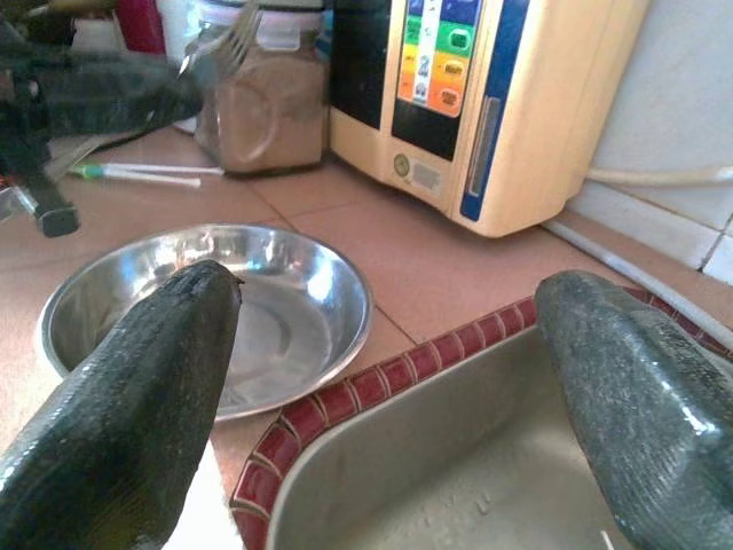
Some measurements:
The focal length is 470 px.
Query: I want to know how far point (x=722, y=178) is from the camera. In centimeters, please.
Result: 34.7 cm
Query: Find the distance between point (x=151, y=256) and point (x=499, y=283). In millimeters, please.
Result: 239 mm
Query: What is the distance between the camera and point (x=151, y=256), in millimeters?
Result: 283 mm
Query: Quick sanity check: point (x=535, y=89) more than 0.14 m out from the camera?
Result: yes
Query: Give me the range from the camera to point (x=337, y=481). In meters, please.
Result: 0.261 m
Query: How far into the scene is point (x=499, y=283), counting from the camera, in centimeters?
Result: 33.9 cm
